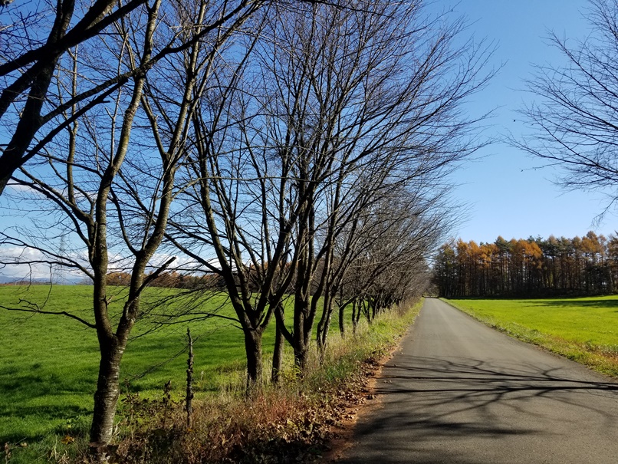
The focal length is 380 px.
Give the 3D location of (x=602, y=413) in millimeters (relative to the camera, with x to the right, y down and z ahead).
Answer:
(4570, 2831, 5949)

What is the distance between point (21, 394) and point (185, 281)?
1087cm

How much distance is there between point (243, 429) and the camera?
4.58 m

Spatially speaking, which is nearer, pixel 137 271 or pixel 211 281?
pixel 137 271

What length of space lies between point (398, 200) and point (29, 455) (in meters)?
9.41

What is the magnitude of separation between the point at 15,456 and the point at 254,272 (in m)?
5.81

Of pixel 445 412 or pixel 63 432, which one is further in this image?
pixel 63 432

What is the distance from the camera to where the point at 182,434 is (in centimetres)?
423

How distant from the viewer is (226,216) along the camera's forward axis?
708 cm

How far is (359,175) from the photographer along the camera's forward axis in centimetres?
754

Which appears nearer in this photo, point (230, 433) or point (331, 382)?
point (230, 433)

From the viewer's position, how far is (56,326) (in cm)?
3064

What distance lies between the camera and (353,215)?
26.9 ft

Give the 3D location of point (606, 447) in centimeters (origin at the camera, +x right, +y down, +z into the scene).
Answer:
(354, 256, 454)

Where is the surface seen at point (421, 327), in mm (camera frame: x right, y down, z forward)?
(7166, 6066, 24359)

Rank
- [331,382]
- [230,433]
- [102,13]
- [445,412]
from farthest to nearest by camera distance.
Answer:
[331,382]
[445,412]
[230,433]
[102,13]

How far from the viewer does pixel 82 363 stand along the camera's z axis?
18969mm

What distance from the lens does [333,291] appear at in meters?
10.7

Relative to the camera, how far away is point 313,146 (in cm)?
675

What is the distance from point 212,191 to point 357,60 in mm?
3388

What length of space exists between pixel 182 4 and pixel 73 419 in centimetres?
1126

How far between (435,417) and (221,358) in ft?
49.8

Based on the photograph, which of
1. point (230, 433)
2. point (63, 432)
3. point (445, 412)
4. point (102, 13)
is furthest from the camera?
point (63, 432)
